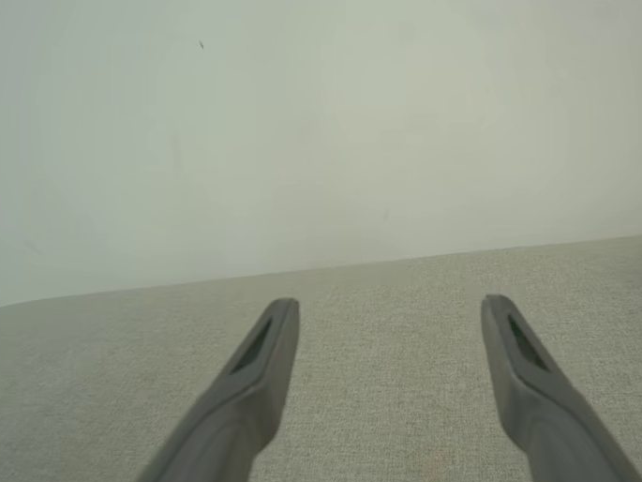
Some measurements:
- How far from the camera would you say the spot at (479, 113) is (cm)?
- 55.2 cm
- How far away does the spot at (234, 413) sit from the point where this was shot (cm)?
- 7.9 cm
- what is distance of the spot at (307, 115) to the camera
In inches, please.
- 24.3 in
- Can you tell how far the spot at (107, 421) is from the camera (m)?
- 0.317 m
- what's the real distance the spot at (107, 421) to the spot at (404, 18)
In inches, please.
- 19.5 in
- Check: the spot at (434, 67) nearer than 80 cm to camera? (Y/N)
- Y
